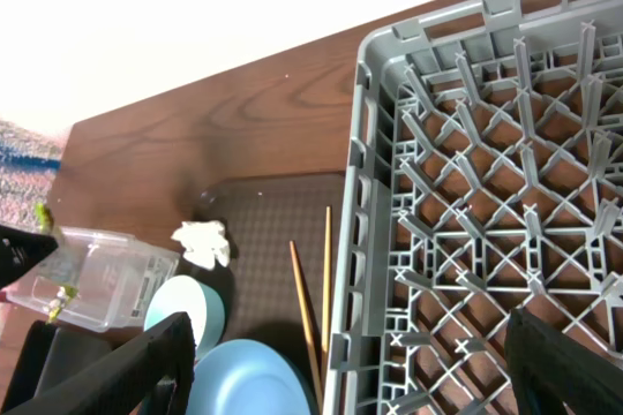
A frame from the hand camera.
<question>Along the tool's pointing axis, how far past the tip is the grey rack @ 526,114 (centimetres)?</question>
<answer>28.0 centimetres.</answer>
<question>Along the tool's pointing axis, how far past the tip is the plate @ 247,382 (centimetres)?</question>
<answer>25.2 centimetres.</answer>
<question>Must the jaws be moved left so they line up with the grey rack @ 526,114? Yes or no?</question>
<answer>No.</answer>
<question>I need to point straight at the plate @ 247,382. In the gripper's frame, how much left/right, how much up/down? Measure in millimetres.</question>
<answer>Left 131 millimetres, then down 315 millimetres.</answer>
